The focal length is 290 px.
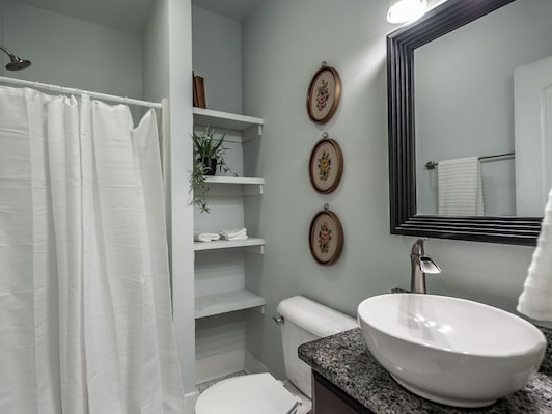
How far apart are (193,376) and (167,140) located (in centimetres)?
148

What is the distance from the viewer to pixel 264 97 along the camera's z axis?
2127 millimetres

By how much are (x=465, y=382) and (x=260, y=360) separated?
70.4 inches

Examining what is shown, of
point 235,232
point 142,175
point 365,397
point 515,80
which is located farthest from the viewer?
point 235,232

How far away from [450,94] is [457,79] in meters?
0.05

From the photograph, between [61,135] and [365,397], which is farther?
[61,135]

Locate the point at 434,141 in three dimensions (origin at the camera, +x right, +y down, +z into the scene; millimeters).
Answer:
(596, -247, 1134)

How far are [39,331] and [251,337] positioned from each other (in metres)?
1.42

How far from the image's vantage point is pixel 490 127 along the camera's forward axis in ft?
3.24

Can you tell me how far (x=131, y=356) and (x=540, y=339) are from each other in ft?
5.51

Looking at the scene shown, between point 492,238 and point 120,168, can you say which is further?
point 120,168

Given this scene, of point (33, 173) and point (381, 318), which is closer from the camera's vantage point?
point (381, 318)

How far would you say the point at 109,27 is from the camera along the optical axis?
6.87 feet

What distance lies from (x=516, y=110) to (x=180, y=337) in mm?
1887

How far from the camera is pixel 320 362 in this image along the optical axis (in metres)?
0.84

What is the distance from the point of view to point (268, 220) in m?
2.09

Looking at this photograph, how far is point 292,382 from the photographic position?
1526mm

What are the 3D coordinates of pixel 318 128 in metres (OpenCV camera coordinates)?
(0.24, -0.45, 1.67)

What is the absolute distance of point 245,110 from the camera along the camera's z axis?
236 centimetres

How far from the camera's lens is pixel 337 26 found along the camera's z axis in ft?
5.02

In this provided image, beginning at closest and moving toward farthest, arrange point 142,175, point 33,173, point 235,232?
point 33,173, point 142,175, point 235,232

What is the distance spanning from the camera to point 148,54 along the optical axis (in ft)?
6.80

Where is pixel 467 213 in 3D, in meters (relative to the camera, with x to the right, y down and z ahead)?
(0.65, 0.02, 1.03)
